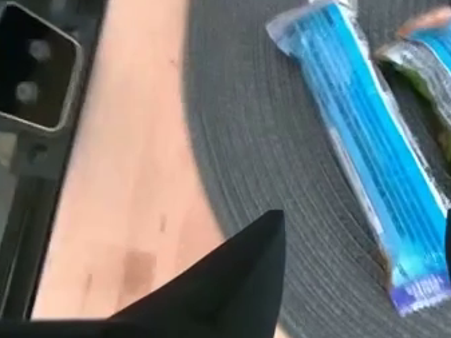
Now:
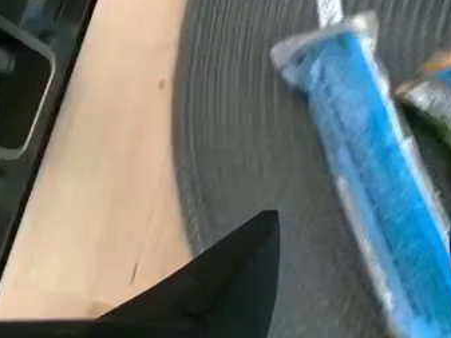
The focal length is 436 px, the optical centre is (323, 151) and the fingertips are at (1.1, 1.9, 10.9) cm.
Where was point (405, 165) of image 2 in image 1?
[385, 114]
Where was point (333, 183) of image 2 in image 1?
[326, 133]
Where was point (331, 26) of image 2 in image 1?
[317, 1]
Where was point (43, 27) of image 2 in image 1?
[67, 21]
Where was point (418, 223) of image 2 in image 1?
[399, 160]
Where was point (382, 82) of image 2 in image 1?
[362, 45]
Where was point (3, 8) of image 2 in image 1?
[34, 5]
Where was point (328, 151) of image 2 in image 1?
[320, 106]
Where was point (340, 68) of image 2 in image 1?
[327, 36]
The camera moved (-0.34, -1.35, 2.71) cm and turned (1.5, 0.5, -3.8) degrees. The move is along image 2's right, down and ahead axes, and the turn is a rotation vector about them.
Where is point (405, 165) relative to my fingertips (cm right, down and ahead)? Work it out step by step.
In image 1: (385, 114)
Lens distortion: small
Corrected for the turn = (385, 114) rotated by (-1.5, -0.5, 3.8) degrees = (383, 130)
Disparity in y = 130 - 165 = -35 px
Pixels from centre = 130 - 151 = -21 px
Depth = (focal length * move down - pixels from centre * move ahead) / disparity = (436 * (-1.35) - (-21) * 2.71) / (-35) = (-588.6 - (-56.91)) / (-35) = -531.69 / (-35) = 15.2 cm
Right of the camera = (x - centre x) * depth / focal length = (405 - 323) * 15.2 / 436 = 2.9 cm
Down from the camera = (y - centre y) * depth / focal length = (165 - 151) * 15.2 / 436 = 0.5 cm
Offset = (right, down, depth) - fingertips = (2.9, 0.5, 15.2) - (1.1, 1.9, 10.9) = (1.8, -1.4, 4.3) cm
Between the fingers? no
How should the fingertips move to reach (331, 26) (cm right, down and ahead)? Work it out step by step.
In image 1: (317, 1)
Lens distortion: small
Corrected for the turn = (317, 1) rotated by (-1.5, -0.5, 3.8) degrees = (323, 13)
Disparity in y = 13 - 26 = -13 px
Pixels from centre = 13 - 151 = -138 px
Depth = (focal length * move down - pixels from centre * move ahead) / disparity = (436 * (-1.35) - (-138) * 2.71) / (-13) = (-588.6 - (-373.98)) / (-13) = -214.62 / (-13) = 16.5 cm
Right of the camera = (x - centre x) * depth / focal length = (331 - 323) * 16.5 / 436 = 0.3 cm
Down from the camera = (y - centre y) * depth / focal length = (26 - 151) * 16.5 / 436 = -4.7 cm
Offset = (right, down, depth) - fingertips = (0.3, -4.7, 16.5) - (1.1, 1.9, 10.9) = (-0.8, -6.6, 5.6) cm
Between the fingers? no
